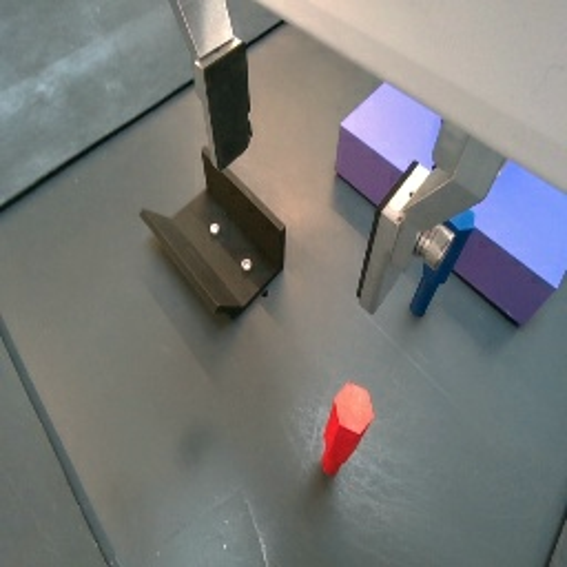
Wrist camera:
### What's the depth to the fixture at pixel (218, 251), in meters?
0.361 meters

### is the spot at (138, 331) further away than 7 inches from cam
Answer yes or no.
yes

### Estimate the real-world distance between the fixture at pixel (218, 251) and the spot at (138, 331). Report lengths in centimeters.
9.8 centimeters

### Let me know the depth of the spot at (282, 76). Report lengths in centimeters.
50.4 centimeters

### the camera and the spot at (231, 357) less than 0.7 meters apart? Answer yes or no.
yes

